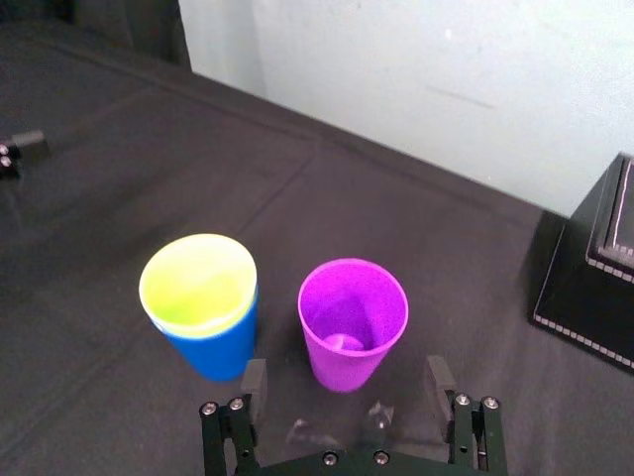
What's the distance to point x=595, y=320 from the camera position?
Depth: 10.9 in.
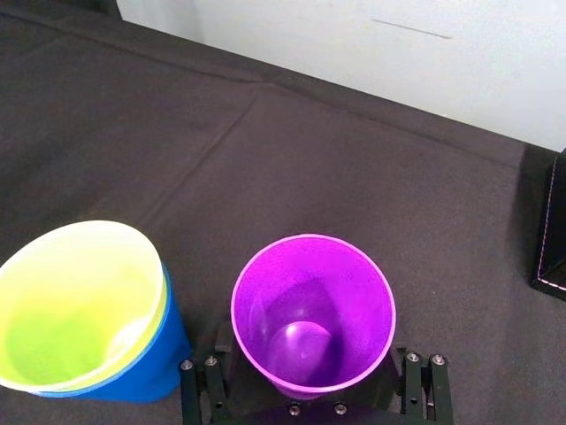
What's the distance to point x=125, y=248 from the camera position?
Depth: 5.8 in.
